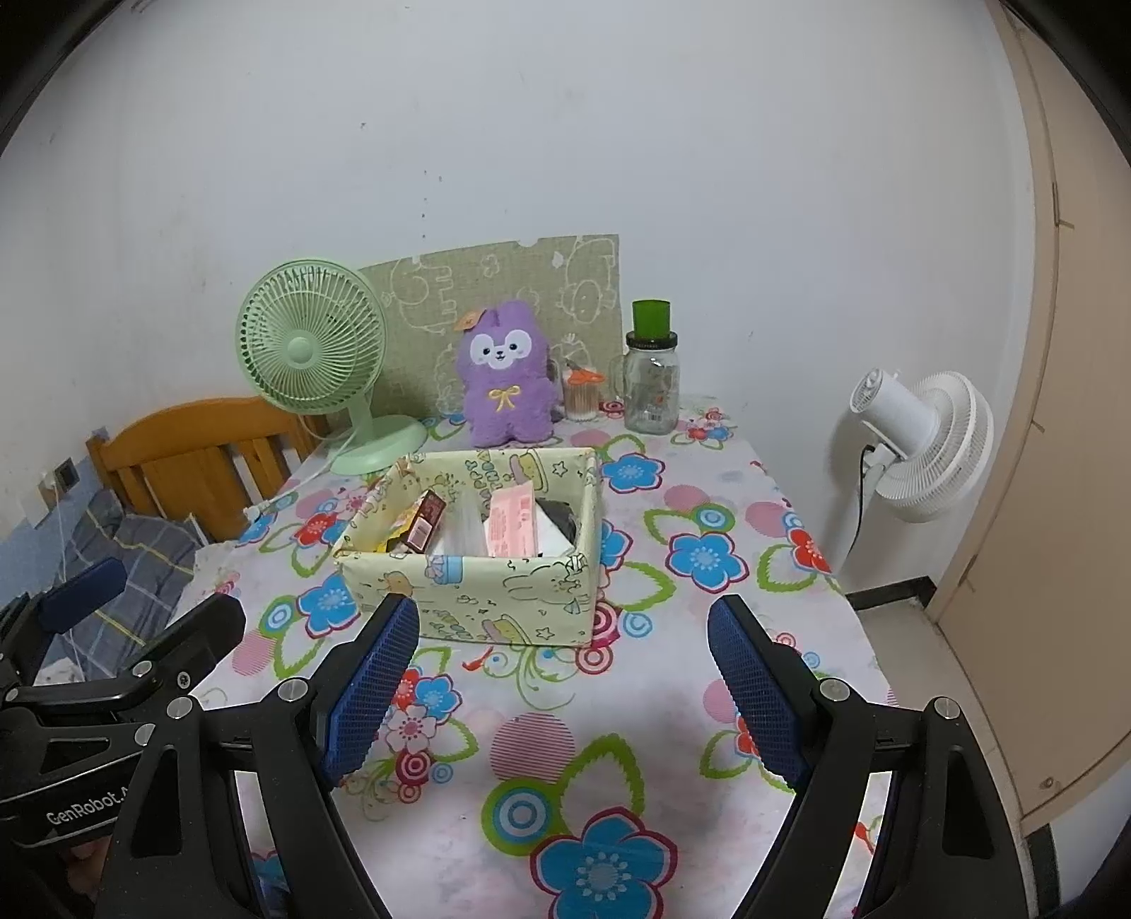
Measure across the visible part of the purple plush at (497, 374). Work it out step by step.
Real size ≈ 12.4 cm
Opposite edges: (462, 380), (546, 368)
Size in the image = √((546 - 462)² + (380 - 368)²) = 85 px
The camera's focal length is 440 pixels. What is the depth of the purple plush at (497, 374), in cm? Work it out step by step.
Distance = focal length × real size / size in the image = 440 × 12.4 / 85 = 64.2 cm
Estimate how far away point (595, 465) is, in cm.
37.6
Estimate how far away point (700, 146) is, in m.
0.499
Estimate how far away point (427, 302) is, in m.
0.642
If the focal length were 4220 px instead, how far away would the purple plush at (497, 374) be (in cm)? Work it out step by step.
Distance = focal length × real size / size in the image = 4220 × 12.4 / 85 = 615.6 cm
